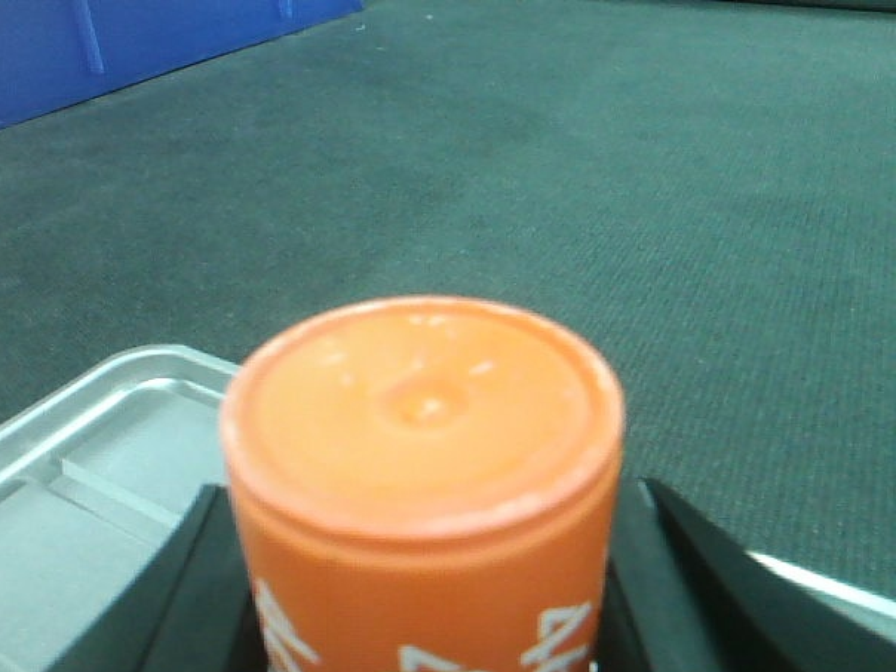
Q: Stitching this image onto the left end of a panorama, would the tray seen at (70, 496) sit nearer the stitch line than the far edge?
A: no
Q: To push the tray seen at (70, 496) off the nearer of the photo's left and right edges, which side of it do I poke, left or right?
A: right
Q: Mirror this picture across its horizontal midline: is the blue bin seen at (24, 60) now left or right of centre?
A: left
